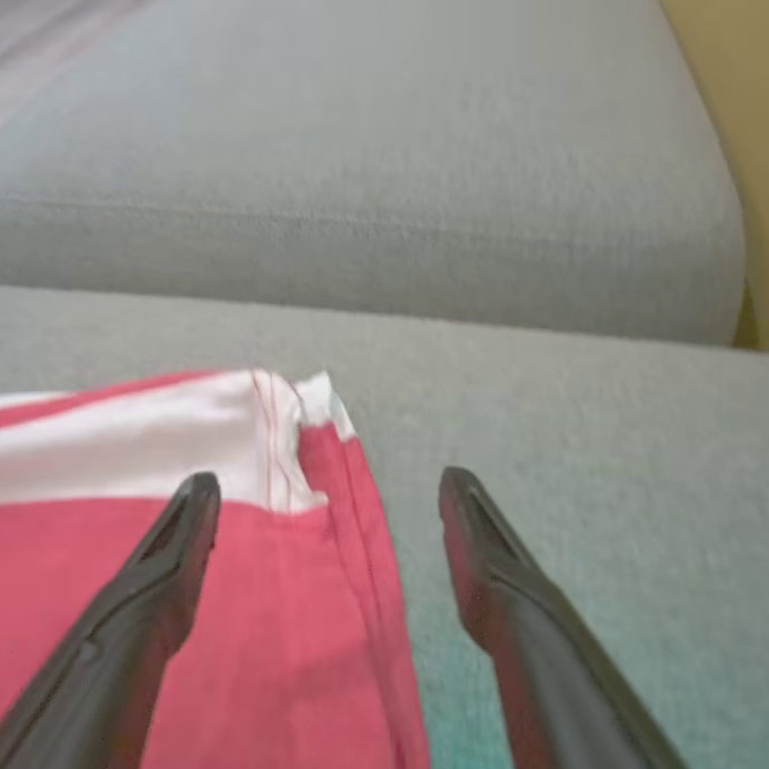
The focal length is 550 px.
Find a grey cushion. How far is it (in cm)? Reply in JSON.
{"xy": [402, 157], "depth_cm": 32.4}
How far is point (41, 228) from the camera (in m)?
0.368
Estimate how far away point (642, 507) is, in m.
0.150
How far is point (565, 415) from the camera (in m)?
0.176
